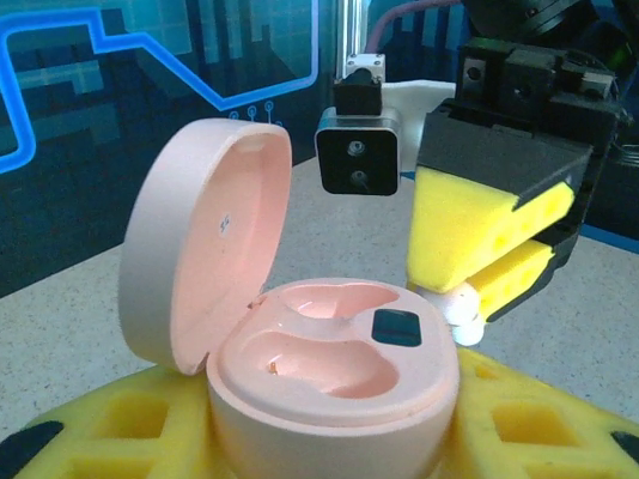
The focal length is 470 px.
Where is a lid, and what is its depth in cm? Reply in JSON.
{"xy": [166, 310], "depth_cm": 5.8}
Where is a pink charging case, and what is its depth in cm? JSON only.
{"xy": [332, 373], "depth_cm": 7.1}
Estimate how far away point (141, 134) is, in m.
0.603
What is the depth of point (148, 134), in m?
0.612
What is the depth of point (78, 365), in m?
0.442
